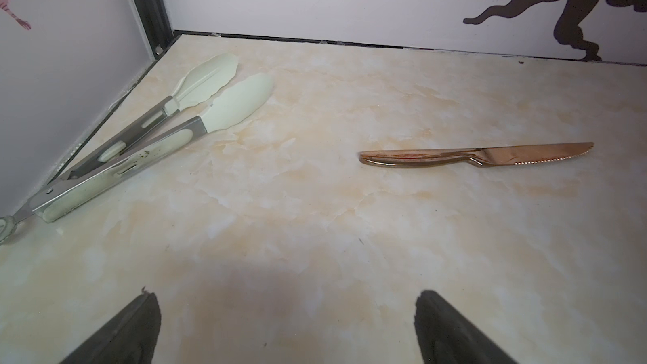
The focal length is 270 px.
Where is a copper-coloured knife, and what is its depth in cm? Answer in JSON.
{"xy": [474, 156], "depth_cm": 24.2}
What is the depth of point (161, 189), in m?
0.23
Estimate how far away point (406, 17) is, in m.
0.39
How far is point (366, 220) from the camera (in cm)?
20.7
